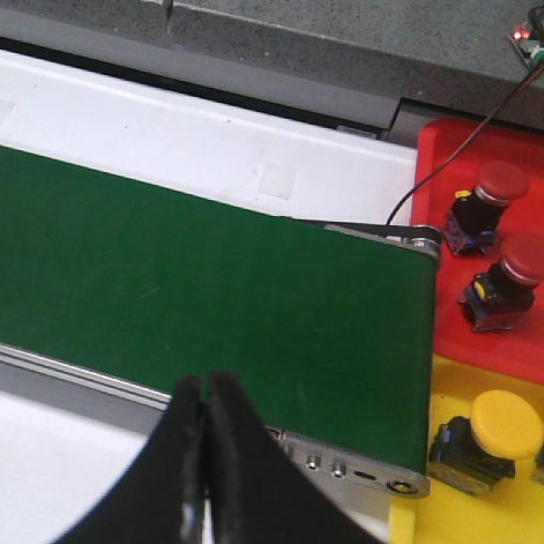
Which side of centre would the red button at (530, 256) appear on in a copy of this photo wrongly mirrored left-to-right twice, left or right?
Right.
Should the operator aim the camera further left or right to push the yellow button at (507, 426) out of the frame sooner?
Left.
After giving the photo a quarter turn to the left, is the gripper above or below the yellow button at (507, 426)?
Below.
